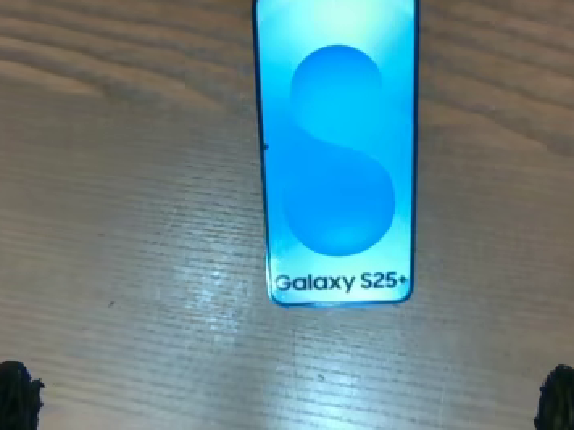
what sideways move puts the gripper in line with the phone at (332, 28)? I'd say 0.019 m to the right.
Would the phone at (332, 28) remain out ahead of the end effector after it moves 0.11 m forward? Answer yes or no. Yes
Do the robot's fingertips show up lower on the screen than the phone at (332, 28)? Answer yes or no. Yes.
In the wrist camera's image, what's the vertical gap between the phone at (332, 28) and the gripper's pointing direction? Around 0.041 m up, I think.
